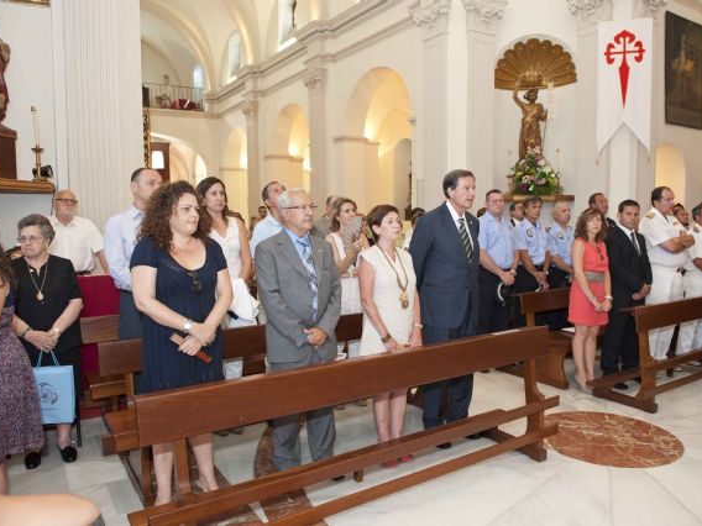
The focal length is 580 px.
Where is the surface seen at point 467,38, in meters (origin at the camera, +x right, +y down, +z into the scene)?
(1.84, -3.53, 9.09)

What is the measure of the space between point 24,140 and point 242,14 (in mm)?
12618

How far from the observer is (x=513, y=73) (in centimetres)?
976

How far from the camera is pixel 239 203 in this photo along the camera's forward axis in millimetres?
20528

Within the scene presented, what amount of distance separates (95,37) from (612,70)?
6861 millimetres

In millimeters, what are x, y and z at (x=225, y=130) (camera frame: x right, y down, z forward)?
(-4288, -4543, 19829)

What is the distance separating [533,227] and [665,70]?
5205mm

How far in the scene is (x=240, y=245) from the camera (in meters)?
4.07

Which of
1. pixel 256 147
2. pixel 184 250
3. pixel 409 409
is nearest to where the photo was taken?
pixel 184 250

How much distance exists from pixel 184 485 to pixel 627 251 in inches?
168

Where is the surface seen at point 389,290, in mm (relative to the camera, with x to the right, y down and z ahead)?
(236, 169, 3504)

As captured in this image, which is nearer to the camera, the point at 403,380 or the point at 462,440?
the point at 403,380

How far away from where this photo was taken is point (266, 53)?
16120mm

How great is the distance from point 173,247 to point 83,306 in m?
1.89

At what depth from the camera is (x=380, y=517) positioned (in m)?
2.93

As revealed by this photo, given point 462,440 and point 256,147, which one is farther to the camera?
point 256,147

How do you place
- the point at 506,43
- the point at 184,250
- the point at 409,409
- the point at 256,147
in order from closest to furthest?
the point at 184,250 → the point at 409,409 → the point at 506,43 → the point at 256,147

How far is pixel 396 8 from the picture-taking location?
10539mm

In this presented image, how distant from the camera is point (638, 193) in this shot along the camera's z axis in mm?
8673

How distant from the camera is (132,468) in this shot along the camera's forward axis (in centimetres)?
348

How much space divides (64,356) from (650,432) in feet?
13.2

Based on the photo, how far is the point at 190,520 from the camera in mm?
2329

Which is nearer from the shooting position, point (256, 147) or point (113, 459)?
point (113, 459)
